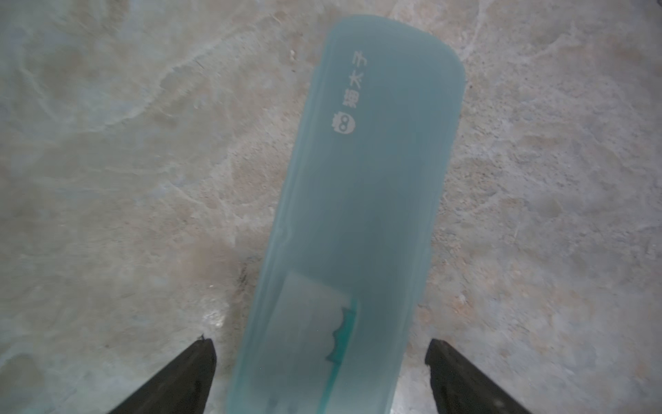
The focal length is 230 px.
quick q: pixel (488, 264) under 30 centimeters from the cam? Yes
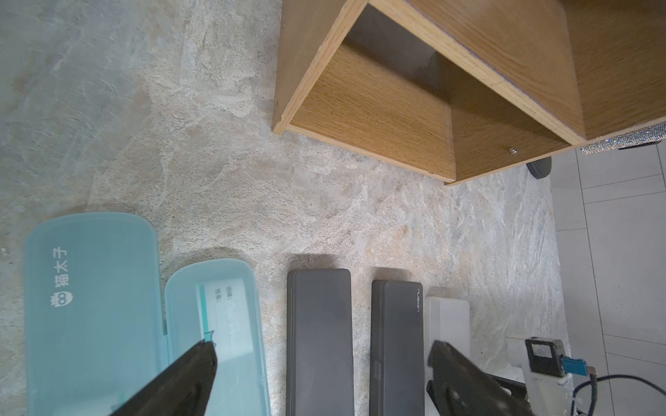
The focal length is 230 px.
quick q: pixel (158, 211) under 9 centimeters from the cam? No
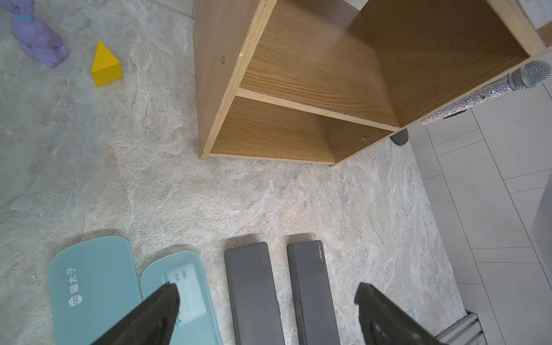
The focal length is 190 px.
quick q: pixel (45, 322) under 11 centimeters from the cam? No
